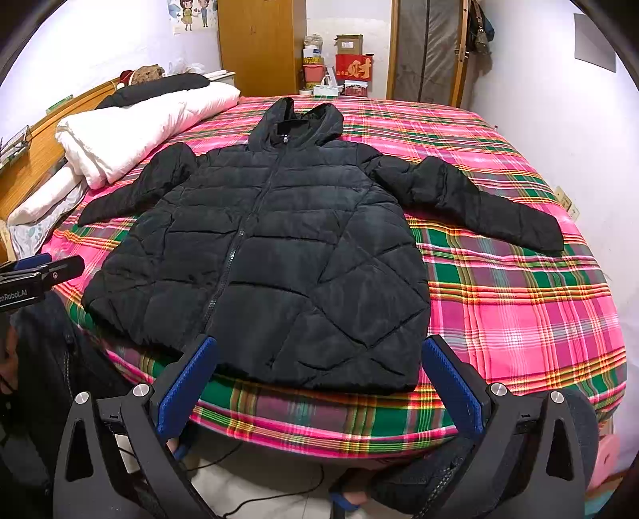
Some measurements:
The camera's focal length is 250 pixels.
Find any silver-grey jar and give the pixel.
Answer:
I don't see the silver-grey jar anywhere in the frame.
Find which of point column 408, row 324 and point column 469, row 415 lies farther from the camera.
Answer:
point column 408, row 324
How far off is point column 451, row 318 from whoever took this picture?
Answer:
~10.9 in
What is the distance between the camera and the hem at column 280, row 371?
Answer:
~8.5 in
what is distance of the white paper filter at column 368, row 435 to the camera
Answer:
I can't find the white paper filter in this picture.
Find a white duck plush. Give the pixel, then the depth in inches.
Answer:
The camera can't see the white duck plush from here.
